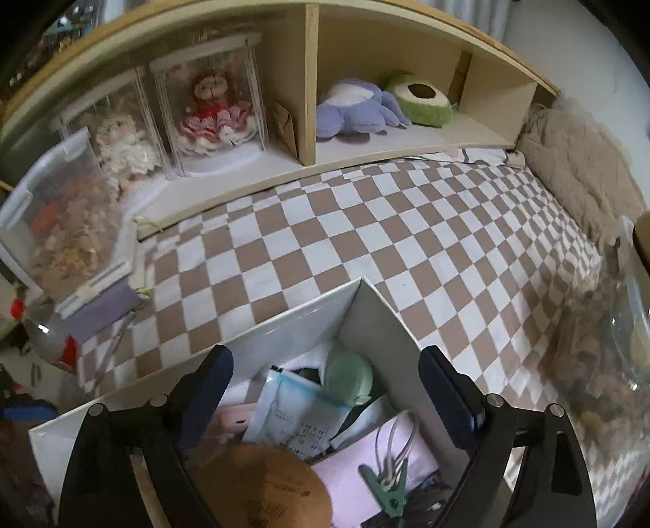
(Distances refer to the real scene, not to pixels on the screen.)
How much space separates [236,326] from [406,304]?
0.188 m

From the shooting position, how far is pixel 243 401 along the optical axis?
204 millimetres

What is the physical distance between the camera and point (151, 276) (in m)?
0.261

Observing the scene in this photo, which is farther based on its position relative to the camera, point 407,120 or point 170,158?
point 407,120

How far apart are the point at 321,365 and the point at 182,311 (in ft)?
0.529

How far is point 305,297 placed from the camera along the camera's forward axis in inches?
10.45

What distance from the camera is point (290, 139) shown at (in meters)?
0.339

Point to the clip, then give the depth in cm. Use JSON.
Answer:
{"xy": [386, 487], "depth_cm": 12.6}

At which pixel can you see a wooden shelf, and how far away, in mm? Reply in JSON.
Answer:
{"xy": [309, 81], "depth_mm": 236}

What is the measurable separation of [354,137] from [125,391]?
483mm

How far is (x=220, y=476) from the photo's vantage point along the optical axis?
120mm

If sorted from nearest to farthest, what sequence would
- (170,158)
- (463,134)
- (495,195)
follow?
1. (170,158)
2. (495,195)
3. (463,134)

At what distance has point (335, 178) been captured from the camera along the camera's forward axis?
36.8cm

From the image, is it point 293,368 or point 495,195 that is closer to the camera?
point 293,368

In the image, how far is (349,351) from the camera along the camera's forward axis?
0.213 meters

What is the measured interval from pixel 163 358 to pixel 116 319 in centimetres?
9.6

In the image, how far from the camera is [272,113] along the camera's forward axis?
1.104 ft

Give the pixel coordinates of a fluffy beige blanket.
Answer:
(577,163)

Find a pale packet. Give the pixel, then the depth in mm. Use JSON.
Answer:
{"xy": [297, 410], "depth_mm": 165}

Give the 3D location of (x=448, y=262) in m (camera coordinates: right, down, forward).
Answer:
(0.165, -0.023, 0.315)

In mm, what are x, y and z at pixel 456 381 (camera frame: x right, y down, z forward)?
(46, 37, 76)
